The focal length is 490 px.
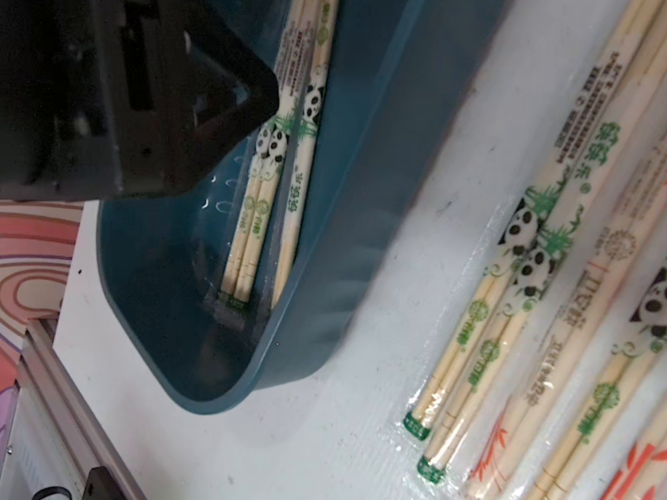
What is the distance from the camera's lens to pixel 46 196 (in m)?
0.147

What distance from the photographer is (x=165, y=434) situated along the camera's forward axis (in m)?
0.331

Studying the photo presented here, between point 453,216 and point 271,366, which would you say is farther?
point 453,216

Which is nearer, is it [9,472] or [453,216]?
[453,216]

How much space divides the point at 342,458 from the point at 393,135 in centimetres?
14.4

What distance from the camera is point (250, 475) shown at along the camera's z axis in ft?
0.892

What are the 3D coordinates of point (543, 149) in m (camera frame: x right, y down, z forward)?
(0.080, -0.035, 0.193)

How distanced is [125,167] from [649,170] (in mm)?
163

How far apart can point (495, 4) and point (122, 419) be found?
0.353 metres

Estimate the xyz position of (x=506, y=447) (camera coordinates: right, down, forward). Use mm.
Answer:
(65, 70, 180)

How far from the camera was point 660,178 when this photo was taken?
0.163 metres

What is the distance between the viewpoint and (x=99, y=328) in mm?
410

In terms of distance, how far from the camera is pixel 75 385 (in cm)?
42.9

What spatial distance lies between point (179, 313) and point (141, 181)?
0.156 meters

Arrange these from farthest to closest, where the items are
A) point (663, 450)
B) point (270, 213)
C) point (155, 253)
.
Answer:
point (155, 253), point (270, 213), point (663, 450)

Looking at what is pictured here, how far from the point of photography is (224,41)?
18.0cm

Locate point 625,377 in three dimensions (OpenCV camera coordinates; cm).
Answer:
(9.6, 4.0, 16.1)

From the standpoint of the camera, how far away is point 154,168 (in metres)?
0.137

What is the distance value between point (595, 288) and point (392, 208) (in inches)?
3.17

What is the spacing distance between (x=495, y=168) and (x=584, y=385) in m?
0.086

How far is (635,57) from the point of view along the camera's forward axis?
17.7 cm

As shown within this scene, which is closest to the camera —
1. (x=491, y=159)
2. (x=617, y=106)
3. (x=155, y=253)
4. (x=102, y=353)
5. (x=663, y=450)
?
(x=663, y=450)
